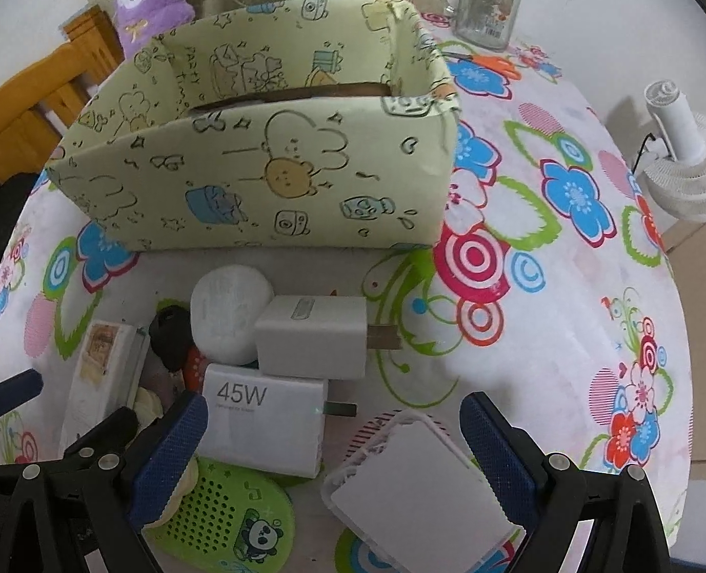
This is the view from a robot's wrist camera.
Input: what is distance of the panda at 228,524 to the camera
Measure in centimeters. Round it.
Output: 12cm from the camera.
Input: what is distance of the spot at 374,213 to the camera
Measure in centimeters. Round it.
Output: 14cm from the camera.
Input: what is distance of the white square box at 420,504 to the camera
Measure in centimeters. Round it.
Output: 11cm from the camera.
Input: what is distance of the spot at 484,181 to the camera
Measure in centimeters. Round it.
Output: 20cm from the camera.
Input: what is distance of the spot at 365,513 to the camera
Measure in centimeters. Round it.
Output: 10cm from the camera.
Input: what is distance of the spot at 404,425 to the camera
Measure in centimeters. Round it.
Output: 12cm from the camera.
